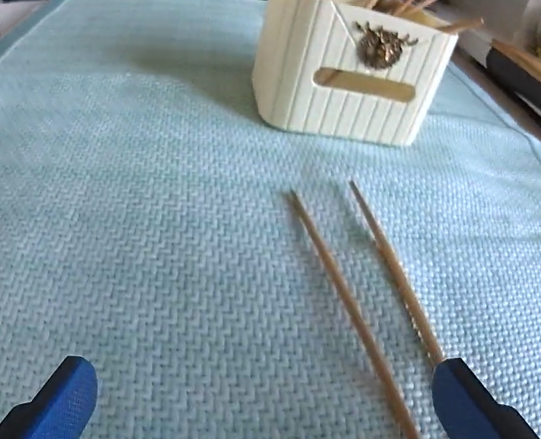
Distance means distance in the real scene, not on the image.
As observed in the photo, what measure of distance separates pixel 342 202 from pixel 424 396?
15.2cm

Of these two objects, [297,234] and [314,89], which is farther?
[314,89]

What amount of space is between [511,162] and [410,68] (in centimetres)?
21.8

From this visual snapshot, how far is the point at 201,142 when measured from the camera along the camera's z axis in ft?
1.072

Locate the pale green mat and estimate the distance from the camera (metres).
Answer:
[133,237], 0.239 metres

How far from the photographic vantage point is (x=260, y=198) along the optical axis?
289 mm

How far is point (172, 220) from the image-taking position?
10.06 inches

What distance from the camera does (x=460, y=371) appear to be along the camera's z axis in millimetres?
96

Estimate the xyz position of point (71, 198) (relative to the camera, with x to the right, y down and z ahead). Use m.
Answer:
(-0.133, -0.016, 0.253)

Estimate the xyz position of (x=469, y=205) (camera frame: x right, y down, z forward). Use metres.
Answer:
(0.181, -0.015, 0.343)

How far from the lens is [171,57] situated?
1.490ft

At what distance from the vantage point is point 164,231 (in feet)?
0.813

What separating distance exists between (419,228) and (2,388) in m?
0.293

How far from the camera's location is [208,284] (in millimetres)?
225

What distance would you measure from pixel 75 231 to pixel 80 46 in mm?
329

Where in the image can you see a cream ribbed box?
(349, 70)

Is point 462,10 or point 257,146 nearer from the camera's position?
point 257,146

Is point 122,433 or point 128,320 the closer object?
point 122,433

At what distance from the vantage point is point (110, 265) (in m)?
0.220
